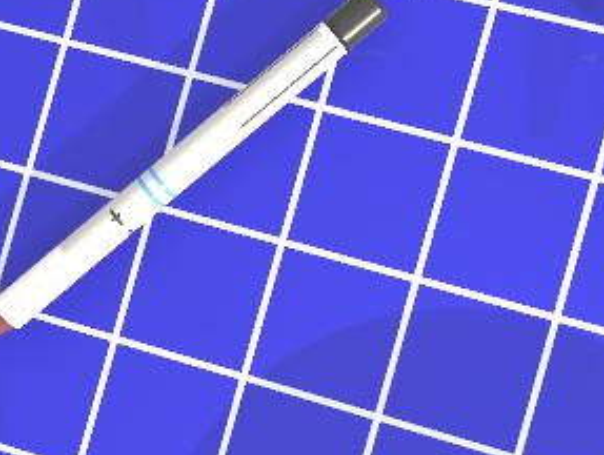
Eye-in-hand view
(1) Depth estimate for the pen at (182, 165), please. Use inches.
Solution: 8 inches.
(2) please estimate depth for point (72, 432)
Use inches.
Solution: 8 inches.
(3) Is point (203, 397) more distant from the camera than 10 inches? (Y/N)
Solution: N.
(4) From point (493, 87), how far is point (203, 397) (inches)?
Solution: 3 inches.
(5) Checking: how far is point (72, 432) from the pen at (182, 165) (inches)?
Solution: 2 inches.
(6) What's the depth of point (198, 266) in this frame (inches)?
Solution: 8 inches.
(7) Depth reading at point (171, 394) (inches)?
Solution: 8 inches.
